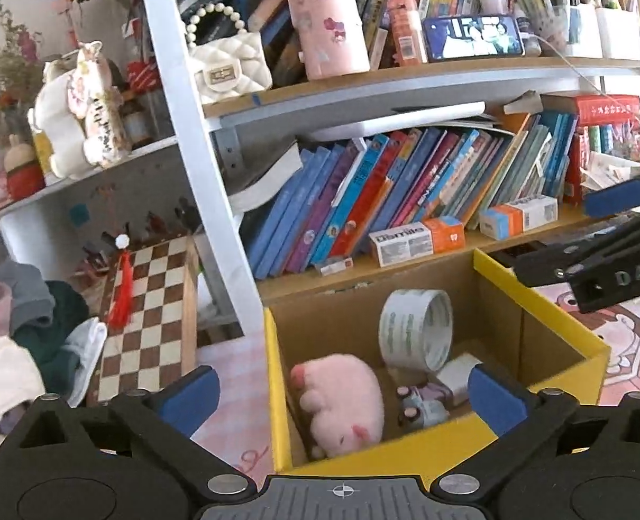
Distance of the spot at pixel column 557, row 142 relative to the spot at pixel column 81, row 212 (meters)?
0.990 m

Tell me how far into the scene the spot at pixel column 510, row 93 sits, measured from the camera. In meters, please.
0.683 m

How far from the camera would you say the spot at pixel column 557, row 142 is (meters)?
0.609 m

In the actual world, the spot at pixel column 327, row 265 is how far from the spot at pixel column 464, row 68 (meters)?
0.364 m

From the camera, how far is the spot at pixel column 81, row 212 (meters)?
0.768 m

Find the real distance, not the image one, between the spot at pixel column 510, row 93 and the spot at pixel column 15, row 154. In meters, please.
0.921 m

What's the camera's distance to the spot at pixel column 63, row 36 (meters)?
0.545 m

